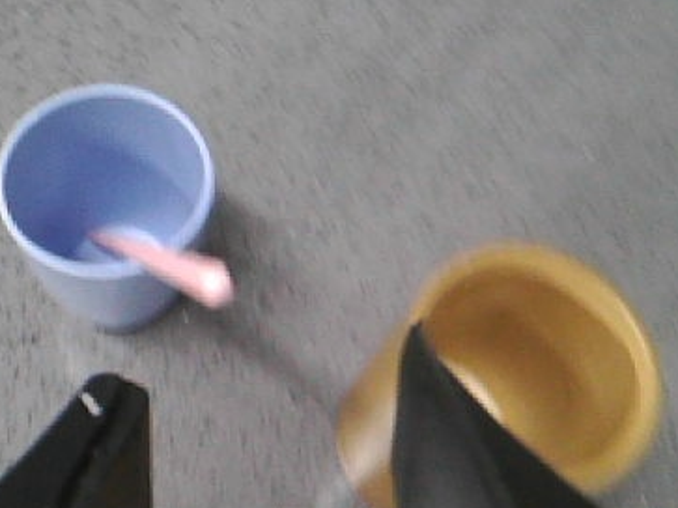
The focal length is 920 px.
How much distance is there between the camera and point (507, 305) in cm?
34.7

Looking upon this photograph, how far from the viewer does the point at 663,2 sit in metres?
0.54

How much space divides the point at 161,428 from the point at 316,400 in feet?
0.23

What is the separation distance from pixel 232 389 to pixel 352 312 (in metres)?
0.07

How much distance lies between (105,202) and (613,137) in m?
0.27

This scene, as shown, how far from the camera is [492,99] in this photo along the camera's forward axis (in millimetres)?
497

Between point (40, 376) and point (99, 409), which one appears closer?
point (99, 409)

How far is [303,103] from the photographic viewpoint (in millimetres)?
476

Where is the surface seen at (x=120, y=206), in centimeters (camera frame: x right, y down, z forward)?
(-9.9, -2.1, 41.1)

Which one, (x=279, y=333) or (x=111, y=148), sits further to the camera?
(x=279, y=333)

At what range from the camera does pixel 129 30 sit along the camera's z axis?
0.47 m

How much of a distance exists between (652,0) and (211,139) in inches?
10.70

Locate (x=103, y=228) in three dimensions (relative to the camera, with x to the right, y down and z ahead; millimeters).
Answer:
(-108, -11, 417)

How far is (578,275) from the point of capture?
1.039 feet

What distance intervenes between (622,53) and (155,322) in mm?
299

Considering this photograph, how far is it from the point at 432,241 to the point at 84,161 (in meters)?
0.18

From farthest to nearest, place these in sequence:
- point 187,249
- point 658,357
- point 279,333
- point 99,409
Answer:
point 658,357, point 279,333, point 187,249, point 99,409

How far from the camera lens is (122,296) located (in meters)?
0.34

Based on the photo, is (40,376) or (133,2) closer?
(40,376)

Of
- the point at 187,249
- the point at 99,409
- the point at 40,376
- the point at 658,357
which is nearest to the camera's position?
the point at 99,409

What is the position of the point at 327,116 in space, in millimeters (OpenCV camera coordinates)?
(-6, -71, 476)

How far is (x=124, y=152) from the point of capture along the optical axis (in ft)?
1.22

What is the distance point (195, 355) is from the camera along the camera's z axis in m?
0.42
